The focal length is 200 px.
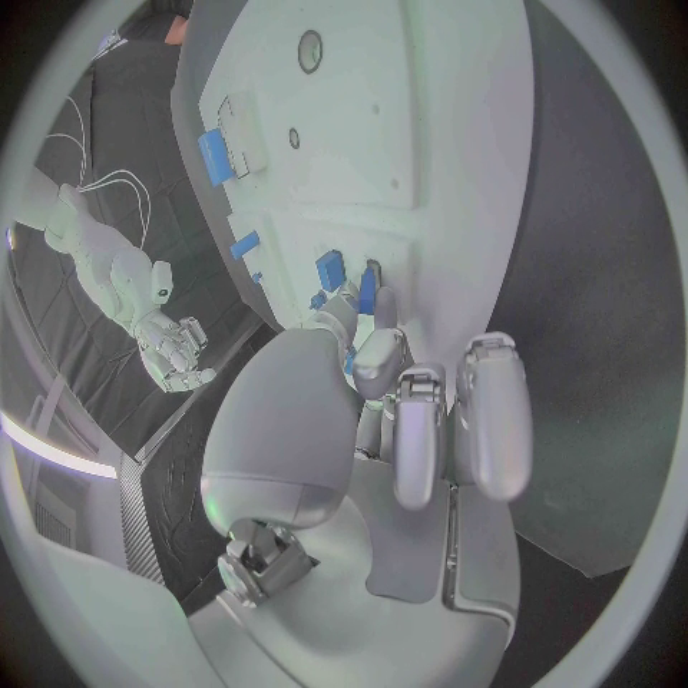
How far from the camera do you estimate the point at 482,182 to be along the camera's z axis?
2.39 inches

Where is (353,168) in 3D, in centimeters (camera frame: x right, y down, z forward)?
(0.3, -8.2, 9.2)

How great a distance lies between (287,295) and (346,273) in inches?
5.78

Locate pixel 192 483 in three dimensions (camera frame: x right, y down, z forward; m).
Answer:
(-0.792, 0.556, 0.717)

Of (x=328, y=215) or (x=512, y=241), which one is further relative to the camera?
(x=328, y=215)

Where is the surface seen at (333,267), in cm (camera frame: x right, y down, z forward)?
(-1.1, -4.9, 14.1)

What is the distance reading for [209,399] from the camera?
989 mm

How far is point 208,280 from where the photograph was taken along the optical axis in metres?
0.97

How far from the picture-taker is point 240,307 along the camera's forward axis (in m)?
1.25

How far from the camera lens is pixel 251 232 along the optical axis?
21.7 centimetres

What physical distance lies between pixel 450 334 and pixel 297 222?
0.15 metres

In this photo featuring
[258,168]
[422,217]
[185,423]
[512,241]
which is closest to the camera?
[512,241]

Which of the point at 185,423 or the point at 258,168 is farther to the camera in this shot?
the point at 185,423

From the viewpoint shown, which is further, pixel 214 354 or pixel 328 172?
pixel 214 354

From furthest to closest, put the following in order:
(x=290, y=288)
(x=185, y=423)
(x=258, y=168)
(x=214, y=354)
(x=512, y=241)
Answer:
(x=214, y=354) > (x=185, y=423) > (x=290, y=288) > (x=258, y=168) > (x=512, y=241)

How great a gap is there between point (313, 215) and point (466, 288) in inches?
4.95

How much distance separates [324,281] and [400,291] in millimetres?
60

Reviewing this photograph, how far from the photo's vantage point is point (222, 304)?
3.674 ft

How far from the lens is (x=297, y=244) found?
192mm

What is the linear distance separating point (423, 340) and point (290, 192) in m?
0.15

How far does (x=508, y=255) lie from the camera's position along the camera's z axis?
0.07 m

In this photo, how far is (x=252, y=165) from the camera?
0.14m

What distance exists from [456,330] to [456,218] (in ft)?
0.19
